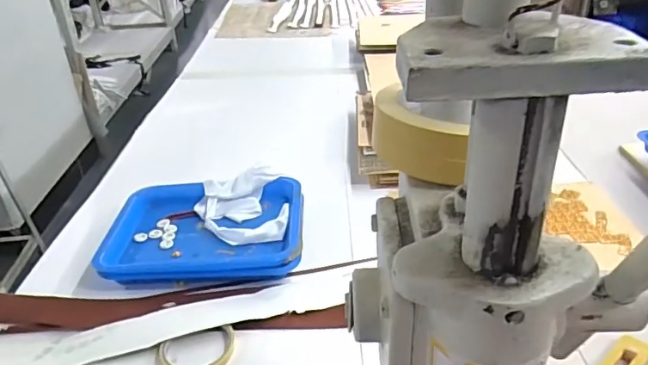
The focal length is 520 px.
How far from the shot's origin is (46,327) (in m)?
0.641

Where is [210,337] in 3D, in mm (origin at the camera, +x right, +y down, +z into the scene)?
(-138, 188, 627)

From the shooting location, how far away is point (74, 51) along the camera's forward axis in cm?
217.1

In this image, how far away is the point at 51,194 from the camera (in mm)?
1987

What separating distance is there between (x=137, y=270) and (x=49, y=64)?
5.355 ft

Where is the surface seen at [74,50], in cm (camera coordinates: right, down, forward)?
(-104.8, -55.4, 217.4)

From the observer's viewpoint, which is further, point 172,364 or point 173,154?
point 173,154

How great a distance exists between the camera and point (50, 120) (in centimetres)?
199.3

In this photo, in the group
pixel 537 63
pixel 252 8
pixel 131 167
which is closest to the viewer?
pixel 537 63

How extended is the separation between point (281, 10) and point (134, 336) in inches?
62.06

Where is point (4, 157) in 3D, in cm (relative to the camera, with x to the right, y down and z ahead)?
(-105.0, -8.1, 170.3)

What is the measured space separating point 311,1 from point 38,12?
3.364ft

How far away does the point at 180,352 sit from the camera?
0.608 metres

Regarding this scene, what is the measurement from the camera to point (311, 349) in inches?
24.04

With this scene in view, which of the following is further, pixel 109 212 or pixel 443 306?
pixel 109 212

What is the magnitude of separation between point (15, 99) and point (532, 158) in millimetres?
1940

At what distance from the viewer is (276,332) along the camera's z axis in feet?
2.070

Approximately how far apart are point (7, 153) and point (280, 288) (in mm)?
1456

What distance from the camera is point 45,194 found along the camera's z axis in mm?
1941

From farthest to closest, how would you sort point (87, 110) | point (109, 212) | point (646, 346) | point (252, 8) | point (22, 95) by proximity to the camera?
point (87, 110) → point (252, 8) → point (22, 95) → point (109, 212) → point (646, 346)

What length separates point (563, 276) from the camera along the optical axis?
218 mm

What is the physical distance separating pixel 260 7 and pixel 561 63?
2.010m

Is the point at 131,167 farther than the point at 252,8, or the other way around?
the point at 252,8
